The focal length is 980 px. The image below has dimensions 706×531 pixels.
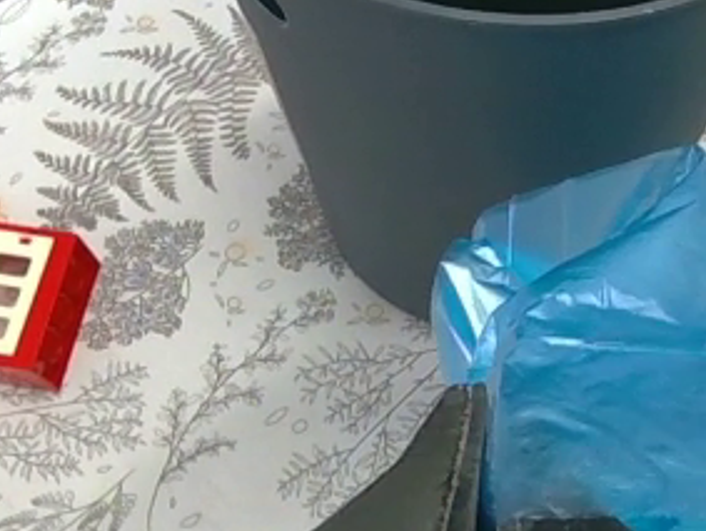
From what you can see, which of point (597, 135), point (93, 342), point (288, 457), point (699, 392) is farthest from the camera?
point (93, 342)

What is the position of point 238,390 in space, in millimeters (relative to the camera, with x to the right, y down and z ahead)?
(-50, 55, 444)

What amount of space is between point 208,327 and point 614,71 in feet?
0.88

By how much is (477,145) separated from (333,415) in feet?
0.63

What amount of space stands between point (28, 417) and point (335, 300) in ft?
0.47

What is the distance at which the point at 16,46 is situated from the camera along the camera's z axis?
0.53 m

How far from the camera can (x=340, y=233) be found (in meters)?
0.42

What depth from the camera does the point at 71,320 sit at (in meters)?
0.45

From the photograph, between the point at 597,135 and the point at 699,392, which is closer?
the point at 699,392

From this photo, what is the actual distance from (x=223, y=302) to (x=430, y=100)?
22.6 cm

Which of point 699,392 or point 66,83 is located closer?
point 699,392

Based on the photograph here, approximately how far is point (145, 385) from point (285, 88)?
7.39 inches

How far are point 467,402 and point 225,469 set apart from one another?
31.3 centimetres

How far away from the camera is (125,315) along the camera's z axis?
1.522 ft

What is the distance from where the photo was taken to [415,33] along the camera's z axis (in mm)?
228

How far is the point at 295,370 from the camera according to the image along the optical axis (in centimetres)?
44.5

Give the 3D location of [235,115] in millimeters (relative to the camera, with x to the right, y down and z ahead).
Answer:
(-57, -74, 503)

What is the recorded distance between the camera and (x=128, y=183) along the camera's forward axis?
1.617 ft

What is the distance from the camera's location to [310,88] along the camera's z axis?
0.949 ft

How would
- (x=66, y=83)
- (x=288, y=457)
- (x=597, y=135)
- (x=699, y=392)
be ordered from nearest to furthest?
(x=699, y=392)
(x=597, y=135)
(x=288, y=457)
(x=66, y=83)

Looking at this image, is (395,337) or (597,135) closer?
(597,135)

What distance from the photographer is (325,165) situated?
34.9 cm

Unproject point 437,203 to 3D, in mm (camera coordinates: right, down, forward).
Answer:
(28, -20, 320)
